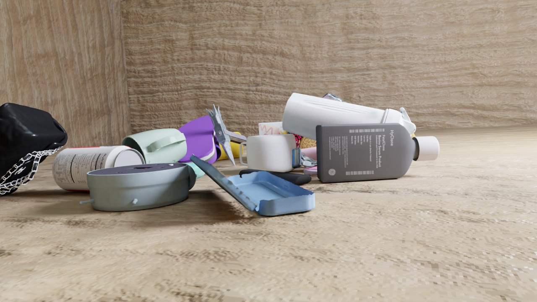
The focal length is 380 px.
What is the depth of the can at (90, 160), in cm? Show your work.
Edge pixels: (52, 167), (145, 163)
Physical size parallel to the image plane ~ 14.3 cm
Size in pixels = sqrt((145 - 52)**2 + (167 - 163)**2) = 93 px
Depth = focal length * physical size / size in pixels = 380 * 14.3 / 93 = 58.4 cm
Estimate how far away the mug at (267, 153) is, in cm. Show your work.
Edge pixels: (239, 147), (295, 147)
Physical size parallel to the image plane ~ 10.6 cm
Size in pixels = 295 - 239 = 56 px
Depth = focal length * physical size / size in pixels = 380 * 10.6 / 56 = 71.9 cm
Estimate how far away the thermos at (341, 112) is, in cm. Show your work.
Edge pixels: (283, 113), (415, 131)
Physical size parallel to the image plane ~ 23.3 cm
Size in pixels = sqrt((415 - 283)**2 + (131 - 113)**2) = 133 px
Depth = focal length * physical size / size in pixels = 380 * 23.3 / 133 = 66.6 cm
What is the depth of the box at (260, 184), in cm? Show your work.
Edge pixels: (190, 157), (314, 207)
Physical size parallel to the image plane ~ 16.2 cm
Size in pixels = sqrt((314 - 190)**2 + (207 - 157)**2) = 134 px
Depth = focal length * physical size / size in pixels = 380 * 16.2 / 134 = 45.9 cm
